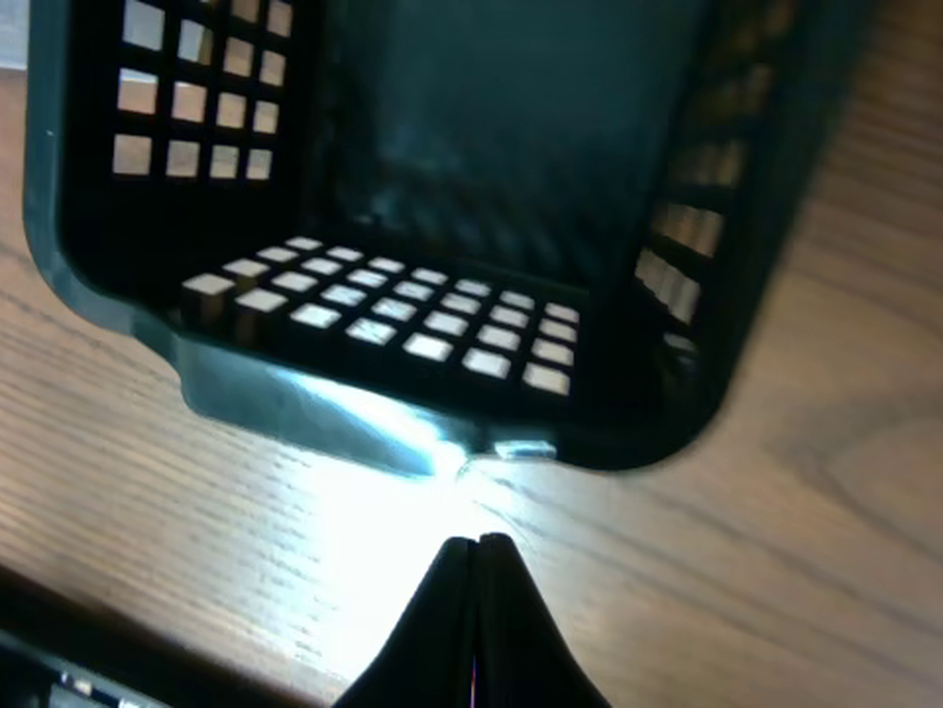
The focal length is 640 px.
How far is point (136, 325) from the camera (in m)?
0.114
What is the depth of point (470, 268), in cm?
18.8
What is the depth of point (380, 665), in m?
0.064
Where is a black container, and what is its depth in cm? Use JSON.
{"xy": [421, 209], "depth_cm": 18.7}
